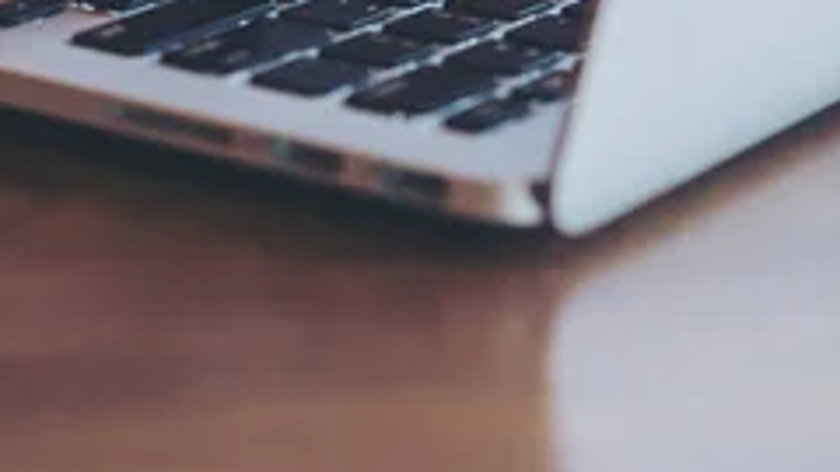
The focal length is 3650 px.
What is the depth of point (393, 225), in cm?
63.6
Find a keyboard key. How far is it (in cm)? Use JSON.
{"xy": [176, 22], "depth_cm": 68.2}
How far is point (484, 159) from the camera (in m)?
0.62
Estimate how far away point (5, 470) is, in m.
0.57
